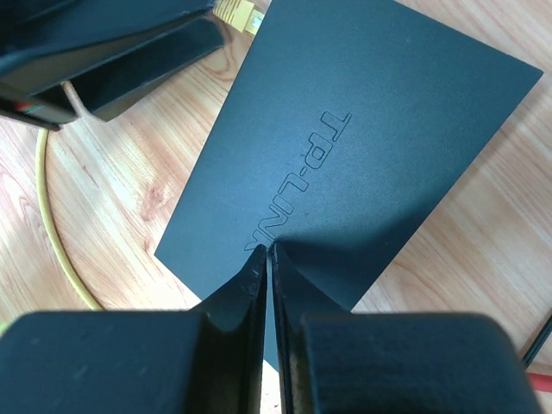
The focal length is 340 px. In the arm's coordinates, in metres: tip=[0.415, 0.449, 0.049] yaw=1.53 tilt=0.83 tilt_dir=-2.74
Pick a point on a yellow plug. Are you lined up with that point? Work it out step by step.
Yellow plug: pixel (238, 13)
Spot straight below the gripper: (270, 250)
Gap right in the image ≈ -0.019 m
Gap up in the image ≈ 0.105 m
Image right, in the arm's axes = (cos(yaw), sin(yaw)) = (cos(1.53), sin(1.53)) = (0.041, 0.999)
Image up, in the arm's axes = (-sin(yaw), cos(yaw)) = (-0.999, 0.041)
Move = gap right * image right + gap up * image up = -0.019 * (0.041, 0.999) + 0.105 * (-0.999, 0.041) = (-0.106, -0.015) m
Target = tip + move = (0.415, 0.449) + (-0.106, -0.015) = (0.309, 0.434) m
Length of the move = sqrt((-0.106)^2 + (-0.015)^2) = 0.107 m
Lined up (within 0.02 m)? 0.107 >= 0.02, so no
